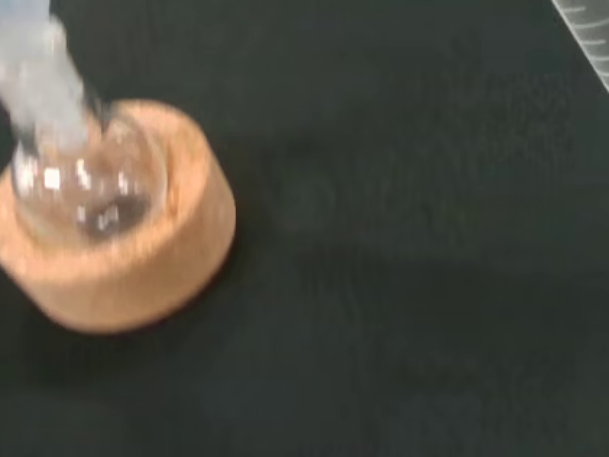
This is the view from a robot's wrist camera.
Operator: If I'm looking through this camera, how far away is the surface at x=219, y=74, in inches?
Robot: It's 14.3 in away.
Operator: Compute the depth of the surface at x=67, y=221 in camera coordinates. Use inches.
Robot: 10.7 in from the camera.
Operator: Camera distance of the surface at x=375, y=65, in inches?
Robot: 13.6 in.
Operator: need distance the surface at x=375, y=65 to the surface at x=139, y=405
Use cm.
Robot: Straight line: 15.9 cm.
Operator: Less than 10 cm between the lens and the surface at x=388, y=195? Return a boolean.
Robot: False
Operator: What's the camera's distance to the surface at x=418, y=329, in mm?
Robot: About 270 mm.
